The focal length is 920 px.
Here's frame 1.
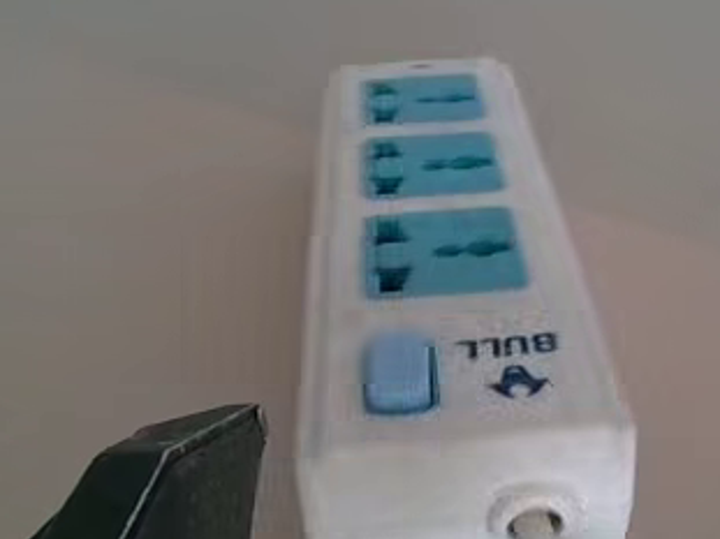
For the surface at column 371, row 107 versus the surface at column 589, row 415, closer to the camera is the surface at column 589, row 415.
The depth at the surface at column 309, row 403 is 6.5 inches.
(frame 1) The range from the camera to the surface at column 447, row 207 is 8.5 inches.
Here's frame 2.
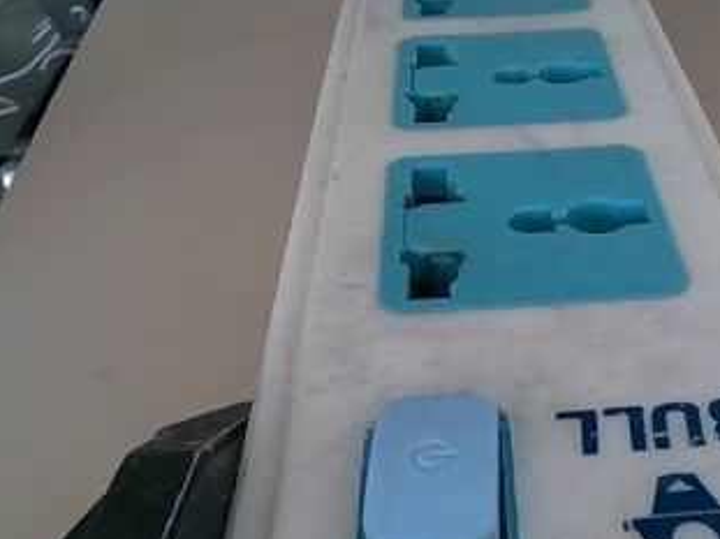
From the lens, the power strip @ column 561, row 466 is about 3.0 inches away.
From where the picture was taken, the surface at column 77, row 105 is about 11.4 inches away.
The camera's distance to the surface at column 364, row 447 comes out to 3.1 inches.
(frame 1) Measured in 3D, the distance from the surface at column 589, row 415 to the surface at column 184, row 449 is 3.6 inches.
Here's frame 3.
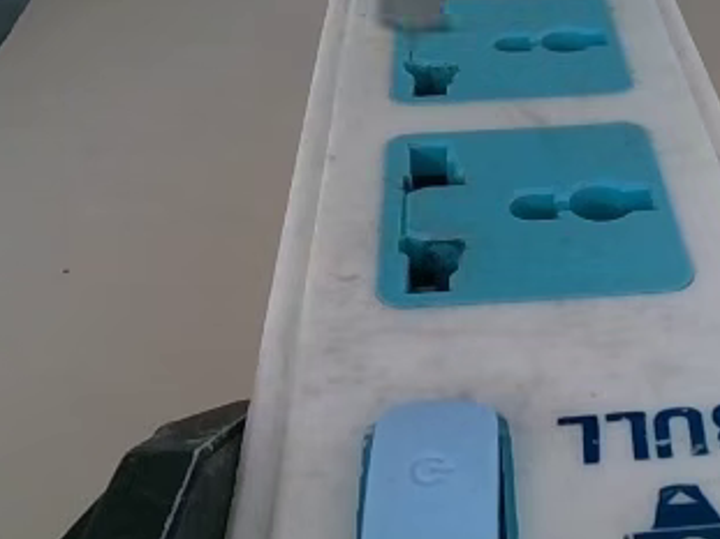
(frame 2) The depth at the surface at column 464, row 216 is 4.3 inches.
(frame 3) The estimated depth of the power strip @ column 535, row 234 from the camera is 3.9 inches.
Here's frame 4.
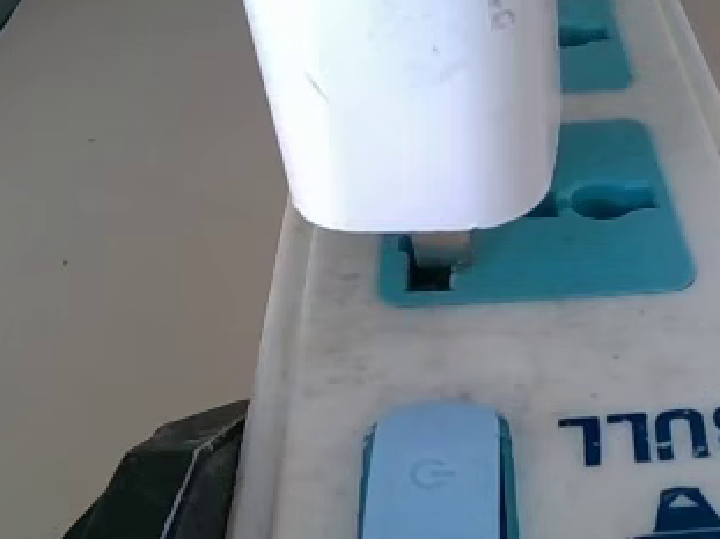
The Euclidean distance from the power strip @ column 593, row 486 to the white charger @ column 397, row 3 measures 1.7 inches.
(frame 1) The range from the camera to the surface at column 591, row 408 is 6.1 inches.
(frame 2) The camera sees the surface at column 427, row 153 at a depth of 4.9 inches.
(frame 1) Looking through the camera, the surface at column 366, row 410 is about 6.3 inches away.
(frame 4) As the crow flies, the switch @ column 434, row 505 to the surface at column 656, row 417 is 0.9 inches.
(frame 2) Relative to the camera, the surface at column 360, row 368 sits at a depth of 3.5 inches.
